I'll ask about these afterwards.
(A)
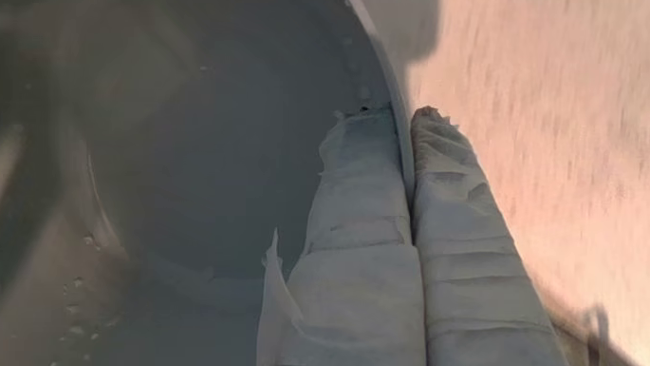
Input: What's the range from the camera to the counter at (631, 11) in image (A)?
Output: 23.7 cm
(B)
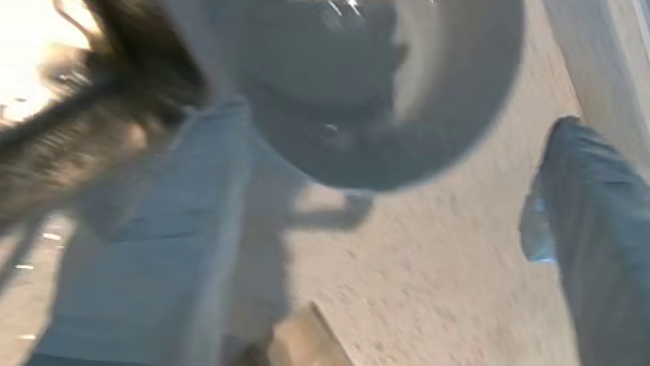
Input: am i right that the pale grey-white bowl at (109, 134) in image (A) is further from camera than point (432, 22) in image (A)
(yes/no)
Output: no
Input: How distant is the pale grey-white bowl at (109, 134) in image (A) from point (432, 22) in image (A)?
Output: 11.8 cm
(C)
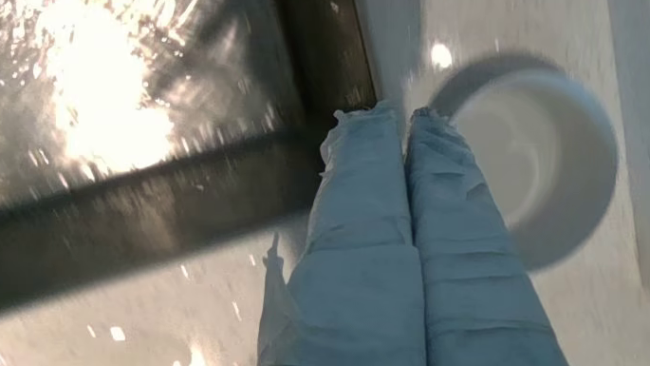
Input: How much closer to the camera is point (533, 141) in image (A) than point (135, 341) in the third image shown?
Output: 10.9 cm
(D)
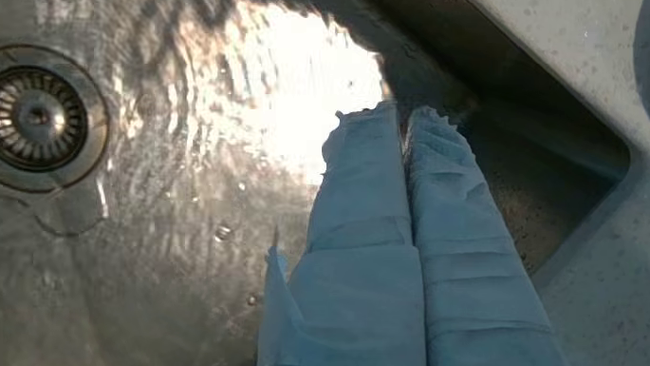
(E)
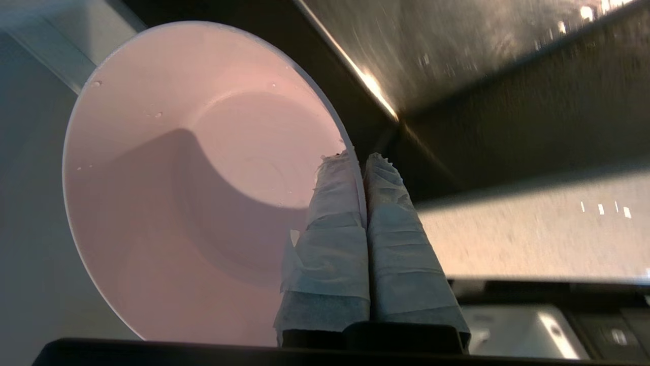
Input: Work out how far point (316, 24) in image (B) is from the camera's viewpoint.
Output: 25.6 cm
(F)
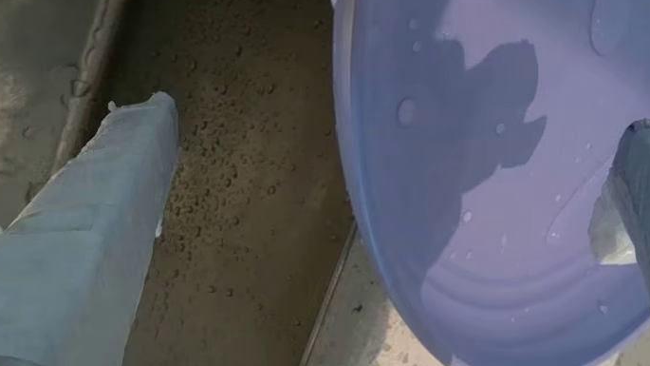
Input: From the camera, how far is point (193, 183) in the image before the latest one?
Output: 17.8 cm
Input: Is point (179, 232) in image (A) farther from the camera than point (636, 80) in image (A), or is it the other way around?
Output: point (636, 80) in image (A)
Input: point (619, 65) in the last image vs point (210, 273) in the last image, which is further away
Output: point (210, 273) in the last image
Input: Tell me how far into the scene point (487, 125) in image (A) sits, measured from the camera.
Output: 24.2 cm
